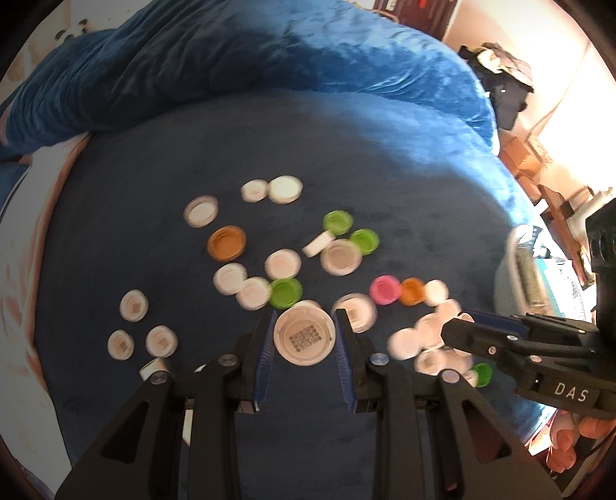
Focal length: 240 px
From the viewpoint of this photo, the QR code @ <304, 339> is 11.6 cm away.
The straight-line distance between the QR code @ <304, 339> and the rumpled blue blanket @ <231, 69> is 49.8 cm.
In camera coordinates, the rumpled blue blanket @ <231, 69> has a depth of 34.7 cm.
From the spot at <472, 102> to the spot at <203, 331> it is 84.4 cm.
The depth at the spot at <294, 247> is 27.0 cm.
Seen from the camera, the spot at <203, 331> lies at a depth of 21.1 cm.
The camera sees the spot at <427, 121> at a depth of 49.7 cm.
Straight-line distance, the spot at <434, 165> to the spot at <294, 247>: 33.4 cm.
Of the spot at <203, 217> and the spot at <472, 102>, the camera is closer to the spot at <203, 217>.
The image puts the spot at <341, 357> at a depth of 8.9 cm.
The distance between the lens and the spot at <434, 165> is 39.3 cm.
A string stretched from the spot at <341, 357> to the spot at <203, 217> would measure 24.5 cm.
